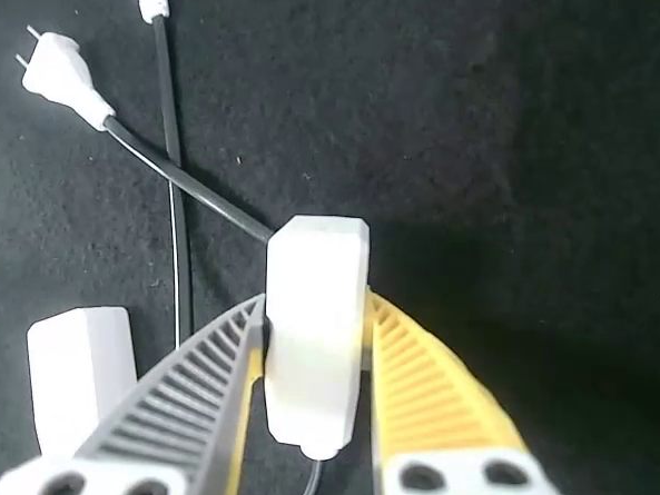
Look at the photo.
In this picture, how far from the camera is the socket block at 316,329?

approximately 11.5 cm

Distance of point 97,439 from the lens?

approximately 8.2 cm

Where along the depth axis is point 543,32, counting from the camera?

approximately 13.6 cm

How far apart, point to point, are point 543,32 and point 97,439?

approximately 14.1 cm

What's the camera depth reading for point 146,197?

approximately 18.3 cm

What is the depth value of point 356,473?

approximately 15.3 cm

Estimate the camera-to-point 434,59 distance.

approximately 14.8 cm

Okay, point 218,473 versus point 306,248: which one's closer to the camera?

point 218,473

